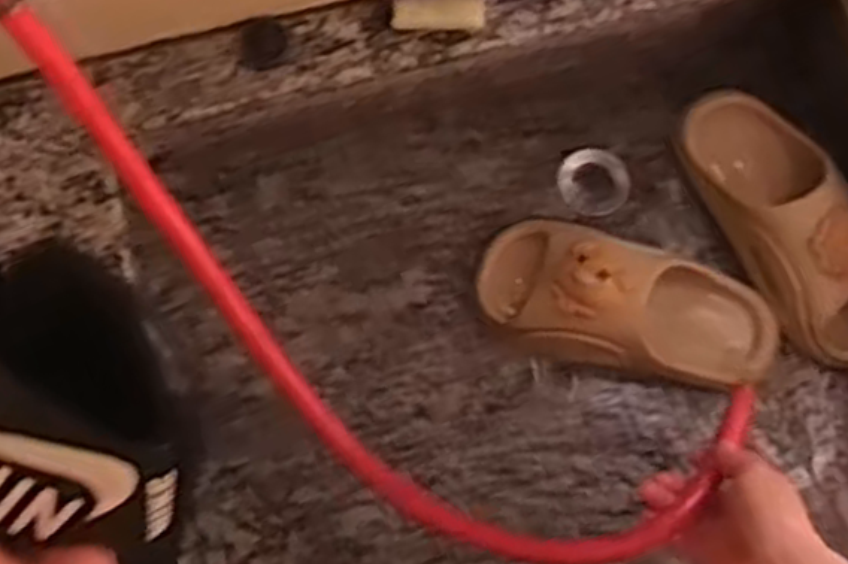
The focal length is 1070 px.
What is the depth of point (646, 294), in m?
0.788
